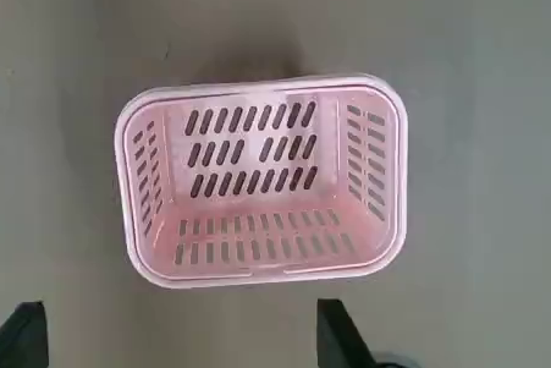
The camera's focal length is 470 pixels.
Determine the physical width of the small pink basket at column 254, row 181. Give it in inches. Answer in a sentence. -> Side to side, the width of the small pink basket at column 254, row 181 is about 11 in.
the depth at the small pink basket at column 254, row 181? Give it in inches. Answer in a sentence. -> The depth of the small pink basket at column 254, row 181 is 24 in.
